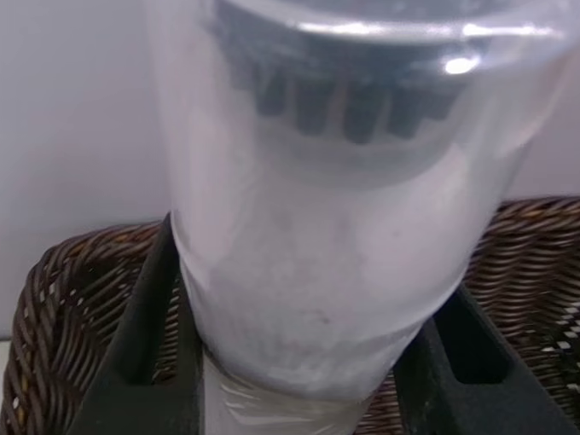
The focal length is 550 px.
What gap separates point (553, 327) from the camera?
1.035 ft

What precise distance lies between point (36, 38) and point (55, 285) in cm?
10.1

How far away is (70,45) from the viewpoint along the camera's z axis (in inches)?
6.95

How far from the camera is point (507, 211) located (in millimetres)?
253

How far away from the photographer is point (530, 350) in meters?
0.32

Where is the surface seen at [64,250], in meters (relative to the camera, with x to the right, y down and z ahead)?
(-0.098, 0.014, 0.231)

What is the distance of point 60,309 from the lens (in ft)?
0.73

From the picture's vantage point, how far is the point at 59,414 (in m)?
0.21

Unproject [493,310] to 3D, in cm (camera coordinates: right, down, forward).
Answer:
(10.8, 5.0, 30.3)

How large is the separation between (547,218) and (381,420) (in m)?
0.13

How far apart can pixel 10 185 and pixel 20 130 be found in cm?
3.0

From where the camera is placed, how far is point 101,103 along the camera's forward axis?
19.3 centimetres

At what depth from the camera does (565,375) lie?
1.022 ft

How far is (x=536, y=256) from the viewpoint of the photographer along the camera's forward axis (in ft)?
0.89

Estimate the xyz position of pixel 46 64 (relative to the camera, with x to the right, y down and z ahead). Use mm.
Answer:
(-82, -51, 180)
